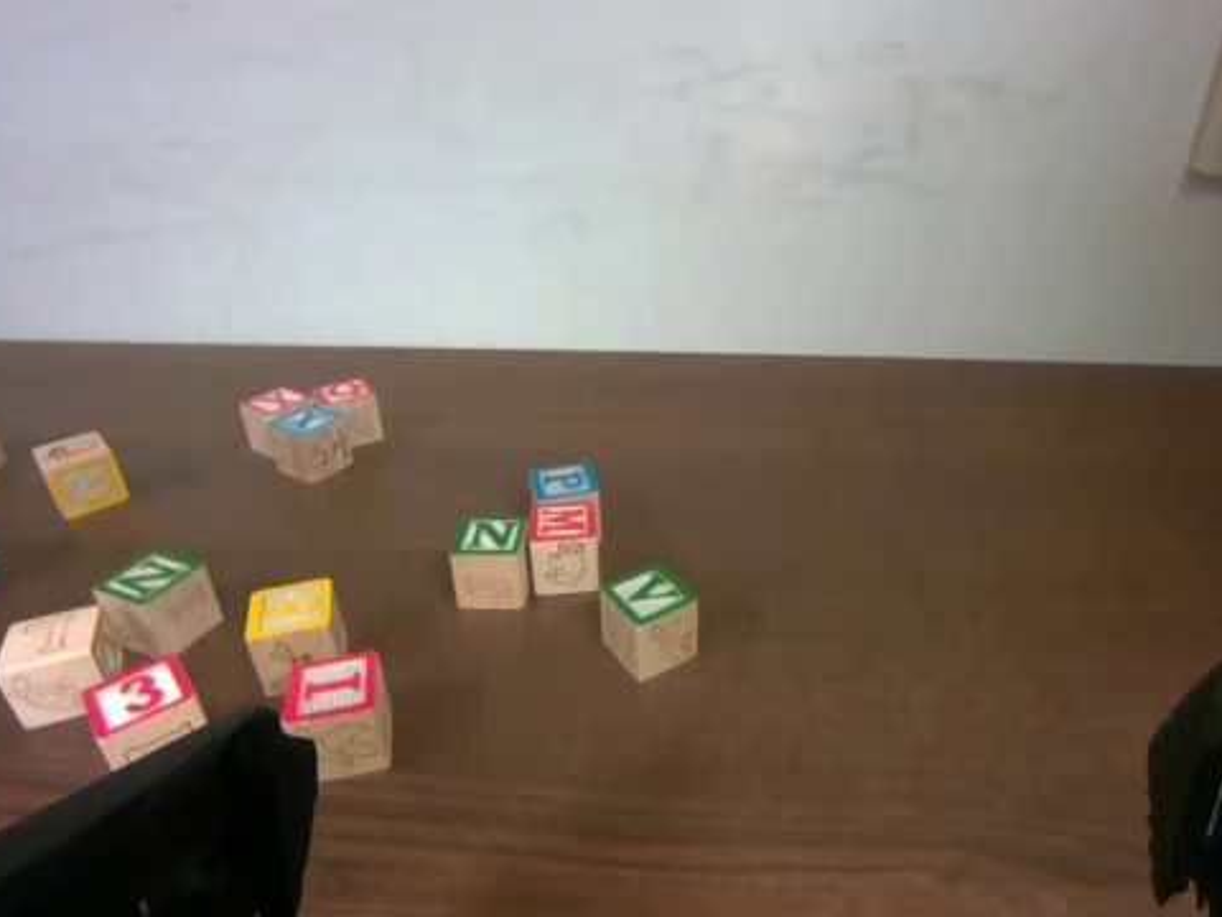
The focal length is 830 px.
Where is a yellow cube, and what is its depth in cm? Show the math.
Location: (80, 469)
Opposite edges: (69, 438), (95, 510)
Span in pixels = sqrt((95 - 69)^2 + (510 - 438)^2) = 77 px
Physical span: about 4.0 cm
Depth = focal length * physical span / span in pixels = 830 * 4.0 / 77 = 43.1 cm
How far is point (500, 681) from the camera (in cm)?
33.4
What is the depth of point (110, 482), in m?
0.436
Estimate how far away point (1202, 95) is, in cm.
53.2
